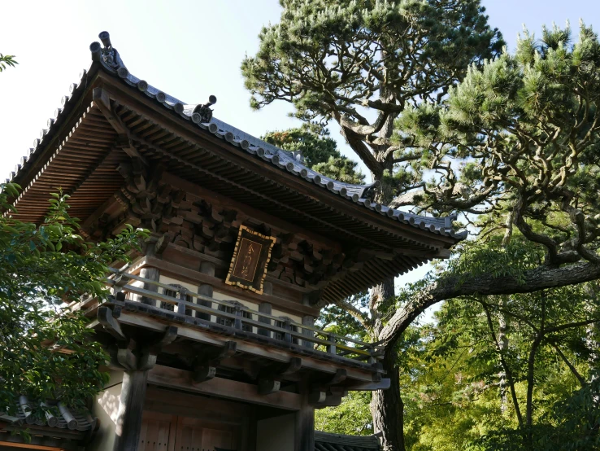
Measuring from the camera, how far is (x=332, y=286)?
12.9 meters

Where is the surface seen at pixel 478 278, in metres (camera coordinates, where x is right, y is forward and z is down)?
(3.80, 12.59, 1.12)

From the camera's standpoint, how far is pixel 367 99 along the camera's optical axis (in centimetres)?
1691

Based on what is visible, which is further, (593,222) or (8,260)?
(593,222)

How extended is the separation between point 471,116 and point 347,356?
4831 millimetres

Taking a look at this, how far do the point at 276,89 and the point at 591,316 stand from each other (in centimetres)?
1026

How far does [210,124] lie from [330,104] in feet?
30.5

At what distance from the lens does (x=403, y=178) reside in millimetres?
17078

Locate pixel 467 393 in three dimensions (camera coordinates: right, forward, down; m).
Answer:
(5.30, 18.66, 5.30)

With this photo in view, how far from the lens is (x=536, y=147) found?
12992 millimetres

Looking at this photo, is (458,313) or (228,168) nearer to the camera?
(228,168)

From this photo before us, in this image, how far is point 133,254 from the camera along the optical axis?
31.4 ft

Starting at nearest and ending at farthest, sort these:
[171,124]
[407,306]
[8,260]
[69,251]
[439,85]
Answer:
[8,260] → [69,251] → [171,124] → [407,306] → [439,85]

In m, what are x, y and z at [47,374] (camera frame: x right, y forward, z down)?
(-2.77, 6.48, 1.64)

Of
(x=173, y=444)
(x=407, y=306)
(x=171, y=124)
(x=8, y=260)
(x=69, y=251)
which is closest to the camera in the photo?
(x=8, y=260)

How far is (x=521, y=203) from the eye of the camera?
39.0ft

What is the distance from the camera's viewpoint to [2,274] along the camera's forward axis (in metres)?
5.73

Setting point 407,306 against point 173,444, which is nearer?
point 173,444

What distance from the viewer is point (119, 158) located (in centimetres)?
877

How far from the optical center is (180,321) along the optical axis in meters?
8.05

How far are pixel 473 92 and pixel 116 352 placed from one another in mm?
7101

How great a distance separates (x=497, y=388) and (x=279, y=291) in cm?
1158

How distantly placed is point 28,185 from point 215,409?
4896 mm
